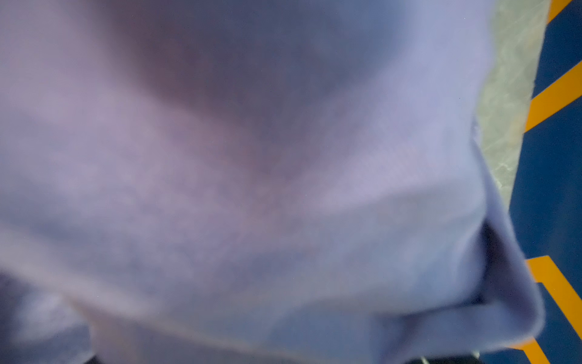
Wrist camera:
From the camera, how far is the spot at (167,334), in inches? 3 in
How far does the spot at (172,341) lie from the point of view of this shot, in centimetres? 8 cm
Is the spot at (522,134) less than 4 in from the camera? No
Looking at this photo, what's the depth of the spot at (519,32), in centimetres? 12 cm
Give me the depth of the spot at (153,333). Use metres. 0.07 m
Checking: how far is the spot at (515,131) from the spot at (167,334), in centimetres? 23 cm
